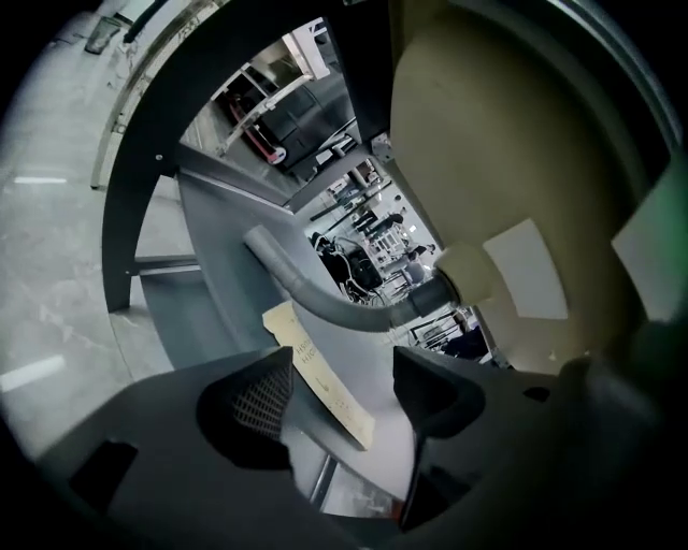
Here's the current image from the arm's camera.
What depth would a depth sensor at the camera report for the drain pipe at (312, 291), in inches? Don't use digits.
Seven inches.

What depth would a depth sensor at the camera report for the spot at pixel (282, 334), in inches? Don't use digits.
Six inches.

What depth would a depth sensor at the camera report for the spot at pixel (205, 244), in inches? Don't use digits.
Five inches.

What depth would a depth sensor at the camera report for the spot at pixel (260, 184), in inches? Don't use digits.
Eleven inches.

